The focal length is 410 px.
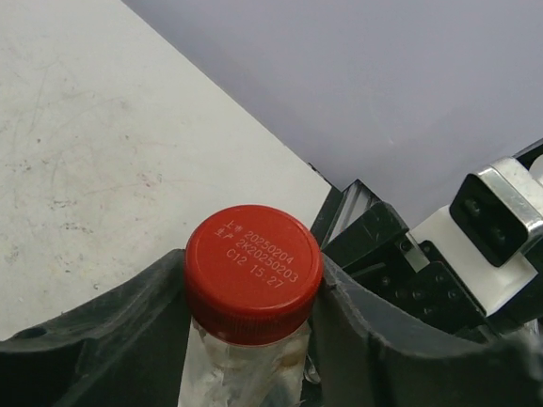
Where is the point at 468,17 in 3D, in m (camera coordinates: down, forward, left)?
(-0.252, 0.558, -0.266)

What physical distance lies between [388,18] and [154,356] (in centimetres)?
61.5

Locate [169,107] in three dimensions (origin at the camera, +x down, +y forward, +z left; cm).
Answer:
(-14.2, 60.2, 15.1)

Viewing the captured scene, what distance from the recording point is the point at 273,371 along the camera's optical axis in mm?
142

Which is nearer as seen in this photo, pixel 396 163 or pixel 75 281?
pixel 75 281

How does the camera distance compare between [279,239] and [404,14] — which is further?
[404,14]

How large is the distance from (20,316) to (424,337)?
15.29 inches

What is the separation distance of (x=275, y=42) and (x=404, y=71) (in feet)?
0.69

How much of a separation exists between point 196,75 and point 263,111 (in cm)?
14.1

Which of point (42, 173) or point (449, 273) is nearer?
point (449, 273)

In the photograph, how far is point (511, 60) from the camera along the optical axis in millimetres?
569

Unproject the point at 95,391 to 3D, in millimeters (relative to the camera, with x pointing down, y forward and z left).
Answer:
(30, 64, 28)

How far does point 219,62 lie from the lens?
2.398 ft

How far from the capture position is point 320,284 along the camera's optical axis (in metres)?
0.11

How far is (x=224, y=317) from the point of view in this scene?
0.11 m

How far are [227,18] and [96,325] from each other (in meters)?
0.69

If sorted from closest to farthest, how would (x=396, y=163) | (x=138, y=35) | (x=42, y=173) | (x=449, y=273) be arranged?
(x=449, y=273), (x=42, y=173), (x=138, y=35), (x=396, y=163)

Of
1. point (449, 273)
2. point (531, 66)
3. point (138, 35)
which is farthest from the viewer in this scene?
point (138, 35)

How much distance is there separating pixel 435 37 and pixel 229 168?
35.0 cm

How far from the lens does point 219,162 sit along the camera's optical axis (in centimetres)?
60.4

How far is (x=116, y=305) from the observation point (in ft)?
0.30

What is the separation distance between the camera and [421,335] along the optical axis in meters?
0.07

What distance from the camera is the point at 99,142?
0.50 meters
